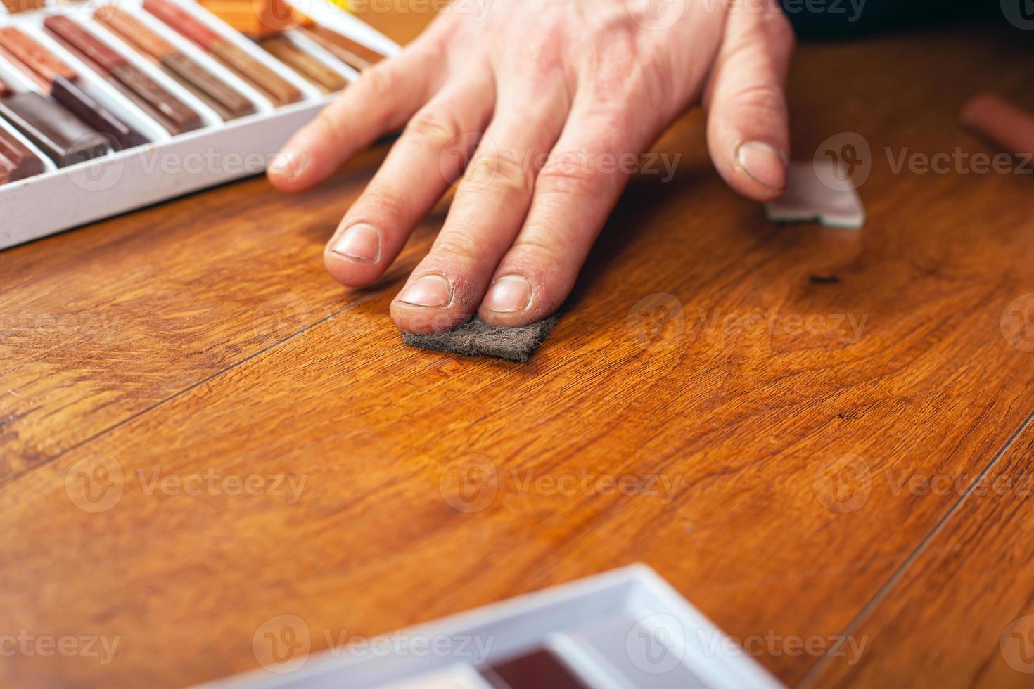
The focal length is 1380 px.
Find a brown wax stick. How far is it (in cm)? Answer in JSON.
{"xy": [176, 64], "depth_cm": 47.6}
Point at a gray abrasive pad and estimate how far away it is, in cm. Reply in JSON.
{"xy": [487, 339], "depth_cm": 37.6}
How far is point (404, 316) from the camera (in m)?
0.38
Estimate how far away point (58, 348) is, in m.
0.37
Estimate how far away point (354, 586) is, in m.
0.31
